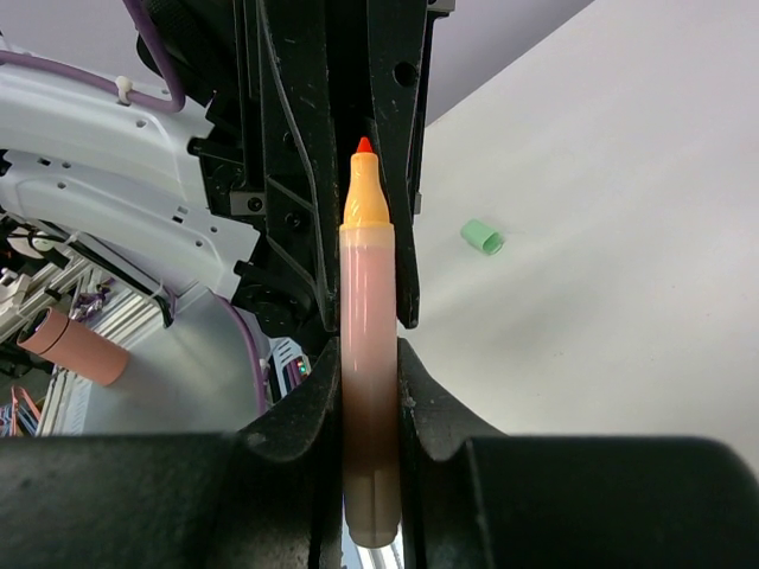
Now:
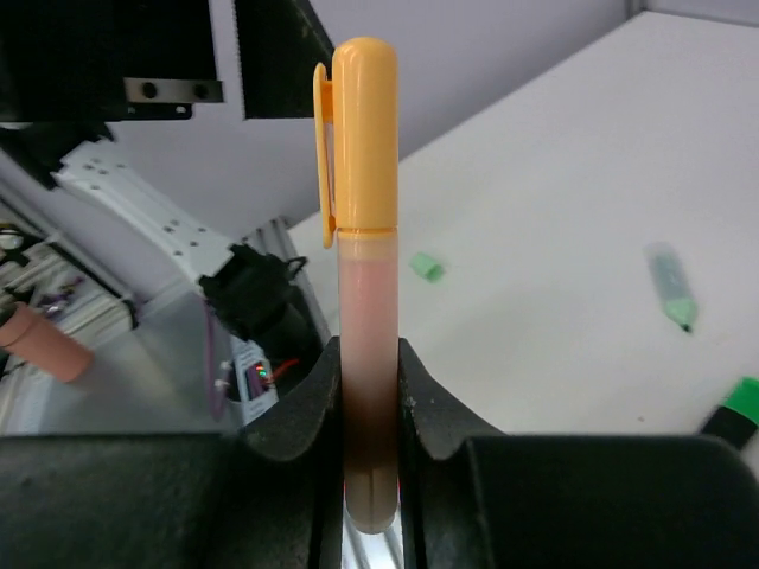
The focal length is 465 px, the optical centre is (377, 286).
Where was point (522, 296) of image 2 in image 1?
[603, 264]
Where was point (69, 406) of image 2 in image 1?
[110, 410]
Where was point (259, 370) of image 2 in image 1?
[299, 365]
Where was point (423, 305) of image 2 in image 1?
[481, 281]
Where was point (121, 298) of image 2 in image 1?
[152, 294]
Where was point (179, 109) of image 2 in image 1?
moved
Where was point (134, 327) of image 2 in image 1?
[168, 324]
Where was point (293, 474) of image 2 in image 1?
on the gripper
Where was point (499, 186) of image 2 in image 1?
[560, 134]
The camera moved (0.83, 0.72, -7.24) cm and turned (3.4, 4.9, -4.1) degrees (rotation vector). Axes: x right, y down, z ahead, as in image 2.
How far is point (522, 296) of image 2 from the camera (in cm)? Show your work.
Match in image 1: (603, 264)
Lens distortion: small
Corrected for the turn = (603, 264) rotated by (-3.4, -4.9, 4.1) degrees = (556, 306)
Disparity in x = 556 - 522 = 34 px
Pixels from centre = 556 - 377 = 179 px
Depth = (focal length * move right - pixels from centre * move ahead) / disparity = (465 * 0.83 - 179 * (-7.24)) / 34 = (385.95 - (-1295.96)) / 34 = 1681.91 / 34 = 49.5 cm
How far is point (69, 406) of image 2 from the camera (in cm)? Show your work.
Match in image 1: (110, 410)
Lens distortion: small
Corrected for the turn = (110, 410) rotated by (-3.4, -4.9, 4.1) degrees = (39, 426)
Disparity in x = 39 - 69 = -30 px
Pixels from centre = 39 - 377 = -338 px
Depth = (focal length * move right - pixels from centre * move ahead) / disparity = (465 * 0.83 - (-338) * (-7.24)) / (-30) = (385.95 - 2447.12) / (-30) = -2061.17 / (-30) = 68.7 cm
